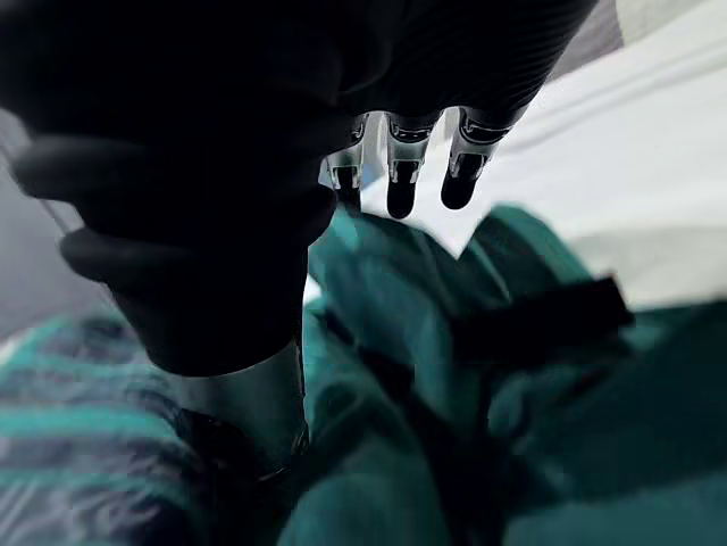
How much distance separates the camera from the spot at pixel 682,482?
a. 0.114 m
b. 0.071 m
b
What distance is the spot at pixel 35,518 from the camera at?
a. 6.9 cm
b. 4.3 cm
a
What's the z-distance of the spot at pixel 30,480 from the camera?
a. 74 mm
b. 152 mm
a
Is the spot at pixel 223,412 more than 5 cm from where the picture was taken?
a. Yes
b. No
a
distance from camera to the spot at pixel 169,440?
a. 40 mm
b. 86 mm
b
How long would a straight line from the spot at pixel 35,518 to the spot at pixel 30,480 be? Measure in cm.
0.9 cm.
